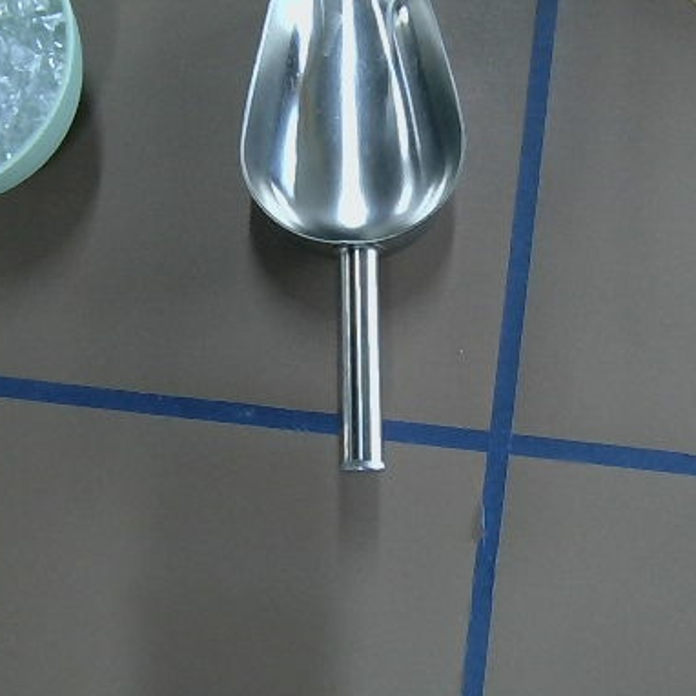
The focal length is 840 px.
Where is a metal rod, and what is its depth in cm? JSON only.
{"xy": [359, 261], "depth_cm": 35.6}
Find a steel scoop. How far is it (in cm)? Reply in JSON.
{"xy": [352, 133], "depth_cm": 38.2}
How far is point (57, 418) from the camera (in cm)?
39.9
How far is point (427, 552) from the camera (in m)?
0.391
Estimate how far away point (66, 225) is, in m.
0.406
